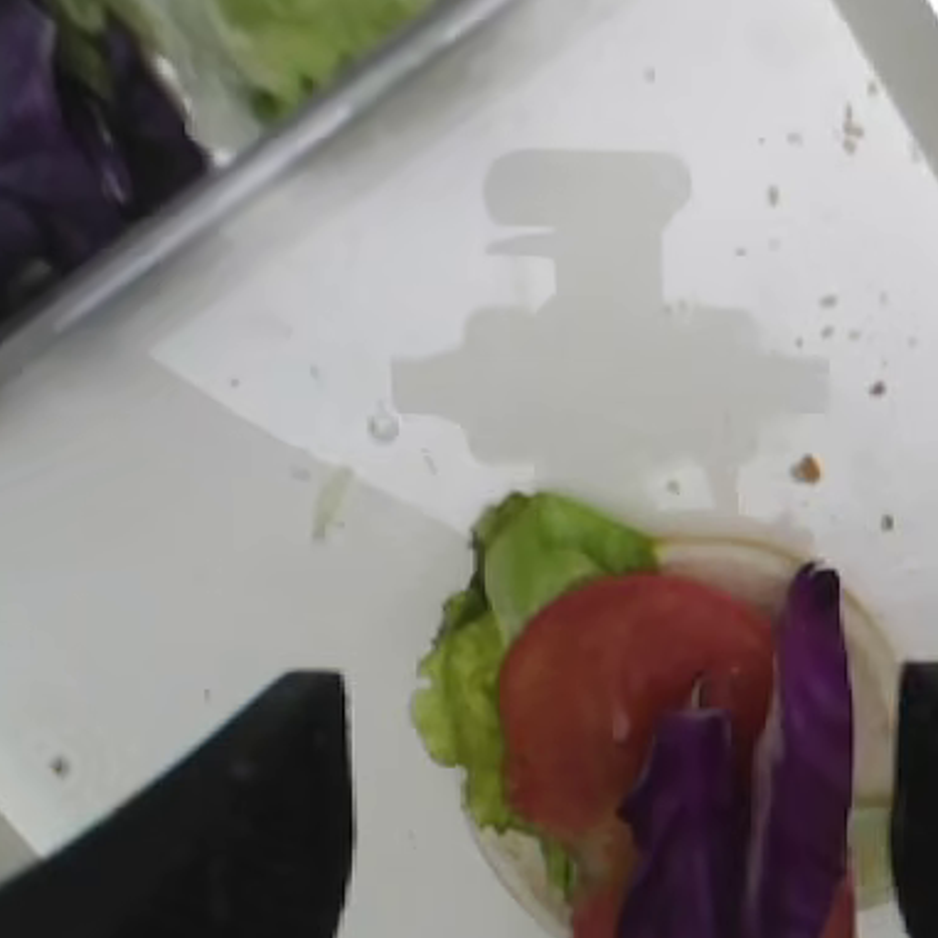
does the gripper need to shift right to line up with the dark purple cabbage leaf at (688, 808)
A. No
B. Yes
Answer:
B
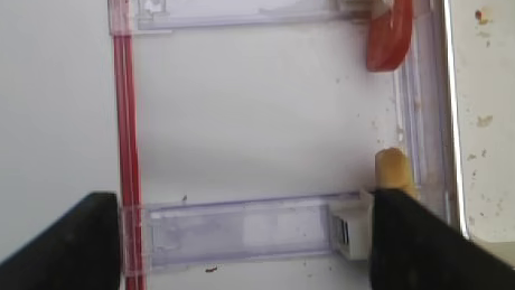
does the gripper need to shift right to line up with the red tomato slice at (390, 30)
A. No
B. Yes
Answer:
B
